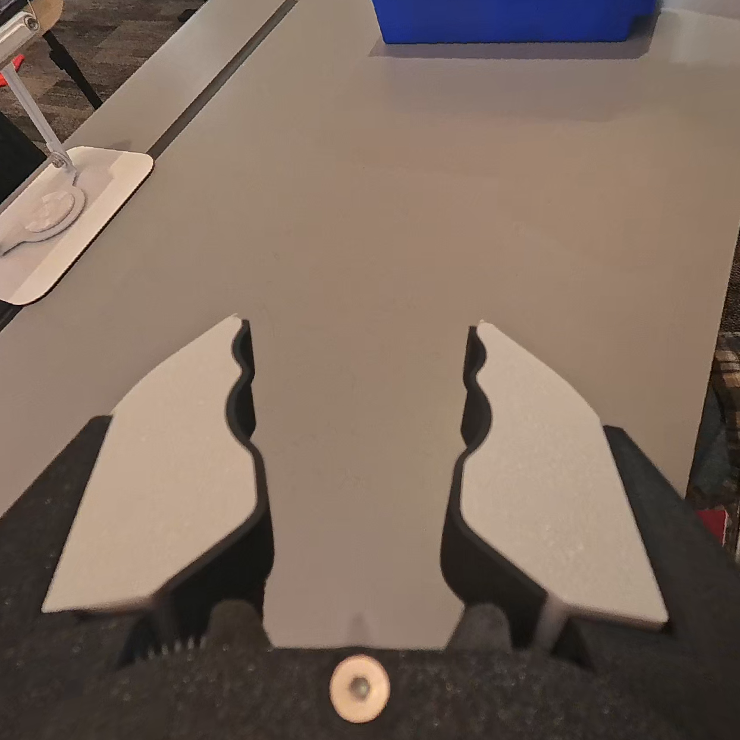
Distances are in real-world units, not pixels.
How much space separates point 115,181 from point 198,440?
0.580 m

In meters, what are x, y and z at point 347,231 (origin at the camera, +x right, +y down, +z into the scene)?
(-0.021, -0.126, 0.428)

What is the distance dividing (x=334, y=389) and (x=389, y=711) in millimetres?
305

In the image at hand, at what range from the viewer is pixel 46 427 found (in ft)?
1.292

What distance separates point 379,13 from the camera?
1.744 feet

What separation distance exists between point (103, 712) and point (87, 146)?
731 mm

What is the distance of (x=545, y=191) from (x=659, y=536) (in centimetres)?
38.8

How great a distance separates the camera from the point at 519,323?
1.134ft

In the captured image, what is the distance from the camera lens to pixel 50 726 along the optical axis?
47 millimetres

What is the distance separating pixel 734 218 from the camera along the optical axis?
348 mm

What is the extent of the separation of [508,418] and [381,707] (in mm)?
55

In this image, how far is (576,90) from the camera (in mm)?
452

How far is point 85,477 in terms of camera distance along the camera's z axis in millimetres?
77

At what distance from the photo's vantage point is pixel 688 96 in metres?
0.417

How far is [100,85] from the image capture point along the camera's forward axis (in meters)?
2.364

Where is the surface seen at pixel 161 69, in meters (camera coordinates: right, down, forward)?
(-0.296, -0.427, 0.664)

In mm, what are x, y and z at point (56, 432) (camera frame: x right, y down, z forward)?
(-257, 50, 390)
